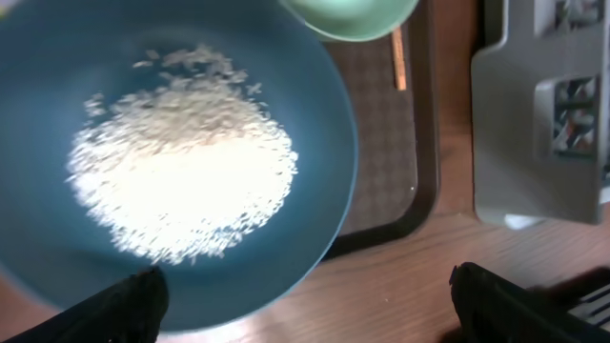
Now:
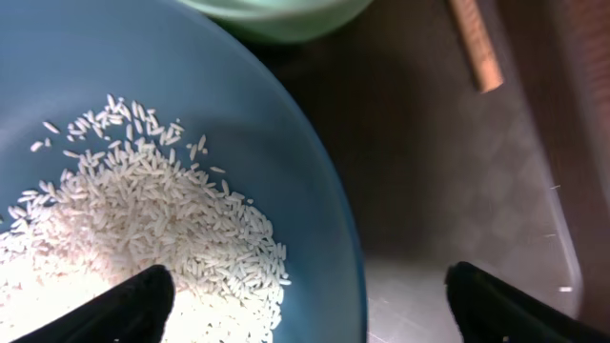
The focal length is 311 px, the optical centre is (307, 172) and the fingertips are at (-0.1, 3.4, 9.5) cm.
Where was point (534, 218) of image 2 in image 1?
[405, 154]
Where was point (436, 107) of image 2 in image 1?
[376, 92]
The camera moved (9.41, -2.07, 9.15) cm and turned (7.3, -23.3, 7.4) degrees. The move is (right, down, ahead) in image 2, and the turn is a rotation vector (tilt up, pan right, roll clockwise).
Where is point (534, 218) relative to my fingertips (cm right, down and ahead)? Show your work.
In image 1: (405, 154)
Lens distortion: small
Corrected for the turn = (405, 154) rotated by (-7.3, 23.3, -7.4) degrees = (573, 169)
Parallax in y = 169 - 218 = -49 px
Pixels from centre = 169 - 172 = -3 px
Depth = (focal length * move down - pixels from centre * move ahead) / parallax = (311 * (-2.07) - (-3) * 9.15) / (-49) = (-643.77 - (-27.45)) / (-49) = -616.32 / (-49) = 12.6 cm
Right of the camera = (x - centre x) * depth / focal length = (534 - 307) * 12.6 / 311 = 9.2 cm
Down from the camera = (y - centre y) * depth / focal length = (218 - 172) * 12.6 / 311 = 1.9 cm
From the fingertips = (right, down, depth) - fingertips = (9.2, 1.9, 12.6) - (-0.1, 3.4, 9.5) = (9.3, -1.5, 3.1) cm
If I closed now, would that point be between the fingertips? no
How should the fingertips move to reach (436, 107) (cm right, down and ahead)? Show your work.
In image 1: (376, 92)
Lens distortion: small
Corrected for the turn = (376, 92) rotated by (-7.3, 23.3, -7.4) degrees = (515, 104)
Parallax in x = 515 - 436 = 79 px
Pixels from centre = 515 - 307 = 208 px
Depth = (focal length * move right - pixels from centre * move ahead) / parallax = (311 * 9.41 - 208 * 9.15) / 79 = (2926.51 - 1903.2) / 79 = 1023.31 / 79 = 13.0 cm
Right of the camera = (x - centre x) * depth / focal length = (436 - 307) * 13.0 / 311 = 5.4 cm
Down from the camera = (y - centre y) * depth / focal length = (107 - 172) * 13.0 / 311 = -2.7 cm
From the fingertips = (right, down, depth) - fingertips = (5.4, -2.7, 13.0) - (-0.1, 3.4, 9.5) = (5.5, -6.1, 3.5) cm
If I closed now, would that point be between the fingertips? no
